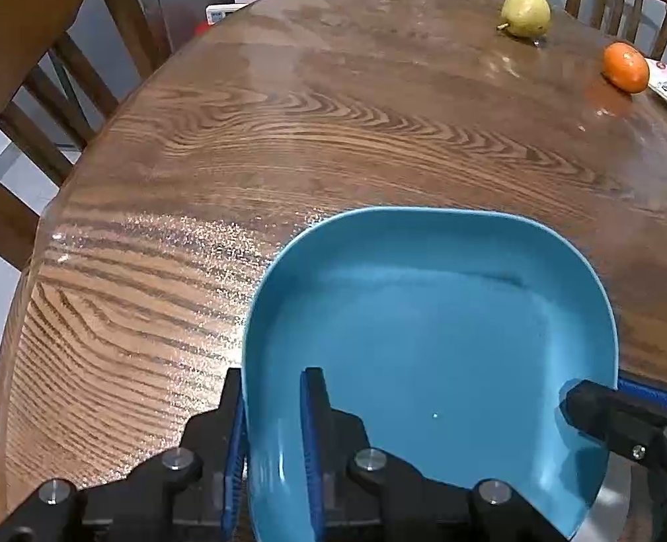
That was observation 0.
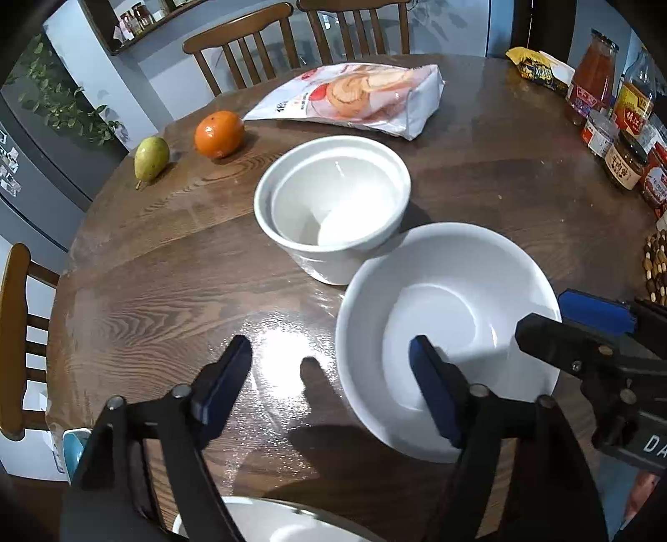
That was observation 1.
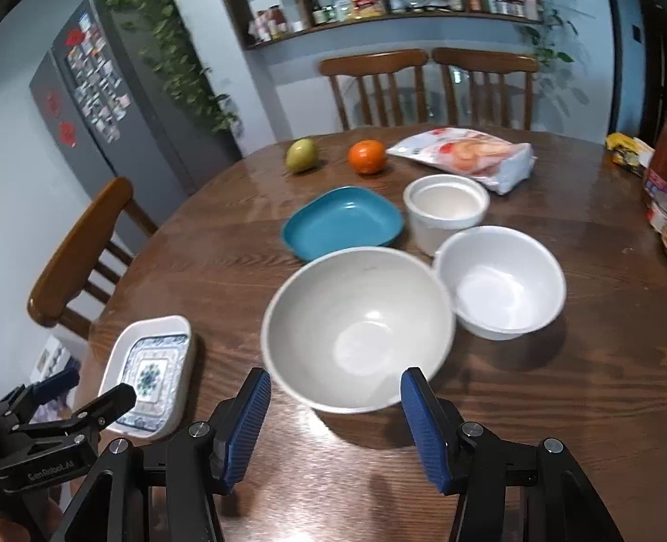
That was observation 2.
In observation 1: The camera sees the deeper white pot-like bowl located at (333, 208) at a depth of eighteen centimetres.
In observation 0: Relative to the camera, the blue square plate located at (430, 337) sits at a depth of fourteen centimetres.
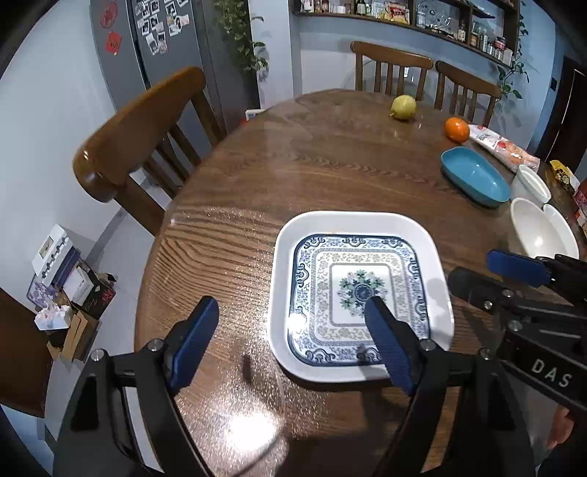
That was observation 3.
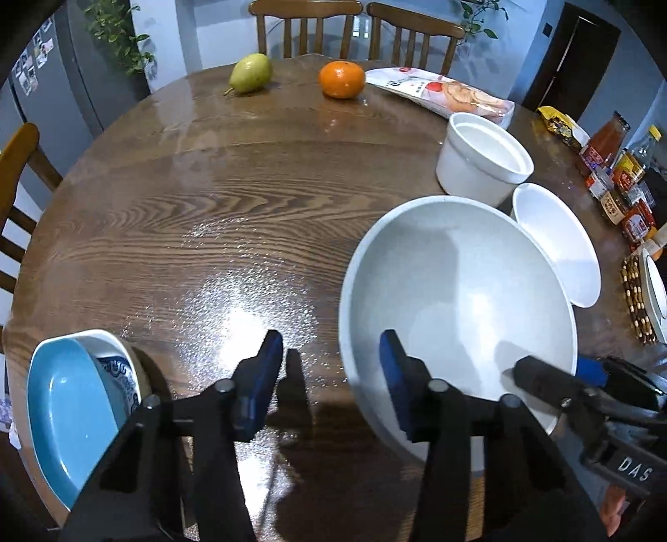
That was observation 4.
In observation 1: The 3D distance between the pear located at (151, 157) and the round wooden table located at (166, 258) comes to seventeen centimetres.
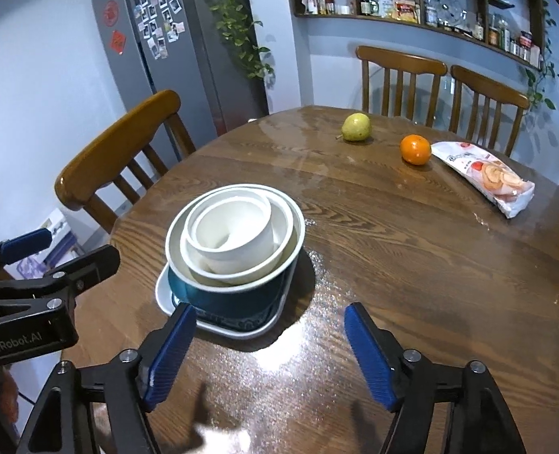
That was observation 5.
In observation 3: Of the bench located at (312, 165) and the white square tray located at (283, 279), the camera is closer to the white square tray.
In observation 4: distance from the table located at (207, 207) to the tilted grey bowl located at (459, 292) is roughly twenty centimetres
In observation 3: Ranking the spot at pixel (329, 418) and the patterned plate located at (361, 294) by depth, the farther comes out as the patterned plate located at (361, 294).
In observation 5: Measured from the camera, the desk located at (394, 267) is twenty-seven centimetres away.
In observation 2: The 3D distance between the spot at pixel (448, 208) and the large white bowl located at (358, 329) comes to seventeen centimetres.
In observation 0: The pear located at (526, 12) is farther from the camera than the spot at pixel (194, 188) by eleven centimetres.
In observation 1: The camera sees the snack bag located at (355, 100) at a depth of twenty centimetres.
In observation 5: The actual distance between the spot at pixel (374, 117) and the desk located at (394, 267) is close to forty-six centimetres.
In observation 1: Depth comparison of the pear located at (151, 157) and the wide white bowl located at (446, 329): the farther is the pear.
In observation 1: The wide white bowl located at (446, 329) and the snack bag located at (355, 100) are twenty-one centimetres apart.
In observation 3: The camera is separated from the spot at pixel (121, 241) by one hundred twenty-three centimetres.
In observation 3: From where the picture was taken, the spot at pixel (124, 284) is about one hundred four centimetres away.
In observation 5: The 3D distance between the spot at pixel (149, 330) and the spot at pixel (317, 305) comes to twenty centimetres.
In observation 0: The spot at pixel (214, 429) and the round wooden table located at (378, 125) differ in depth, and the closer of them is the spot at pixel (214, 429).
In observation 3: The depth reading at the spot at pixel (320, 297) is eighteen centimetres.
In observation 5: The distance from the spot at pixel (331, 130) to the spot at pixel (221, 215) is thirty-eight centimetres.
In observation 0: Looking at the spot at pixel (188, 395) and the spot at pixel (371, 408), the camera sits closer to the spot at pixel (371, 408).
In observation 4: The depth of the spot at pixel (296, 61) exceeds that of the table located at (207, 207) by seventeen centimetres.
